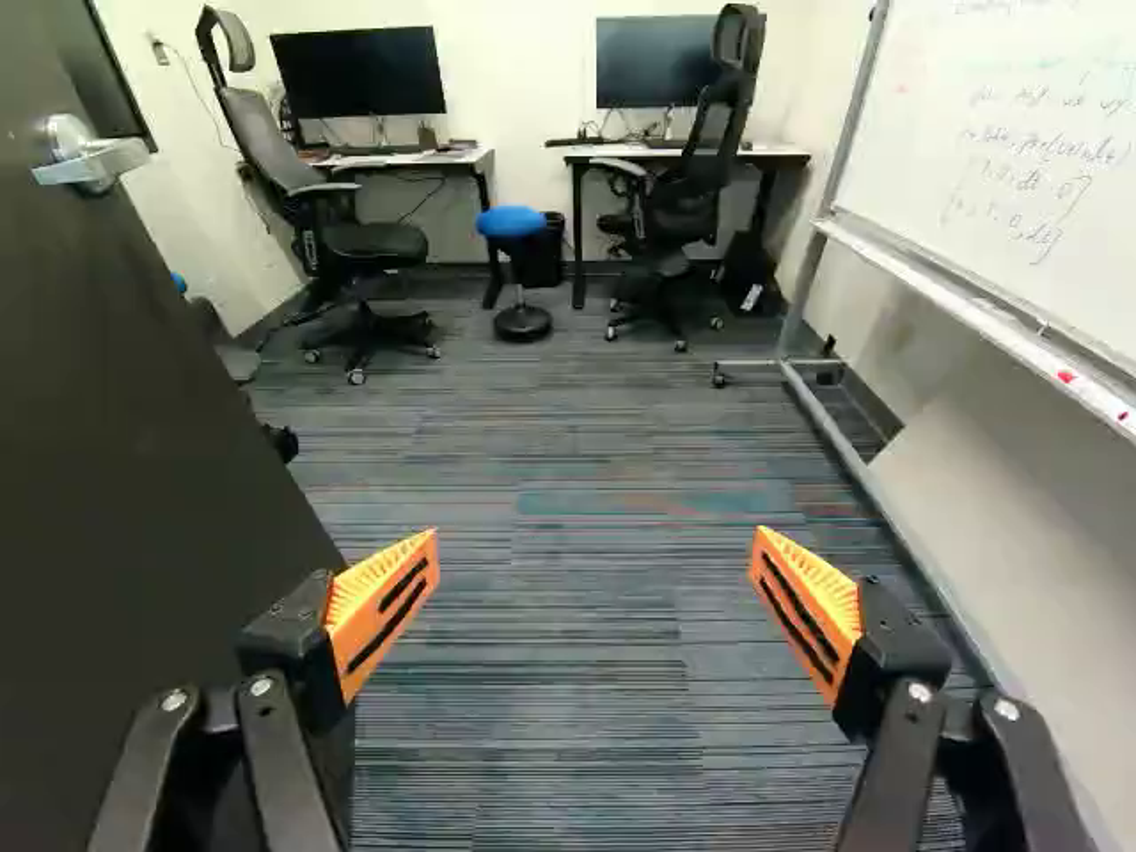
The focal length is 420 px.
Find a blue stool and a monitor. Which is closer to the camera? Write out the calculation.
Blue stool: at (510, 226), depth ≈ 180.2 cm
Monitor: at (345, 71), depth ≈ 206.2 cm
Compare the depths: 180.2 < 206.2
Answer: blue stool
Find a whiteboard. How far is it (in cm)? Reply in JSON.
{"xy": [991, 155], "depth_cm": 83.7}
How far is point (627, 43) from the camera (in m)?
1.957
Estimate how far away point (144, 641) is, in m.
0.446
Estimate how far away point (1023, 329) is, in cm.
78.3
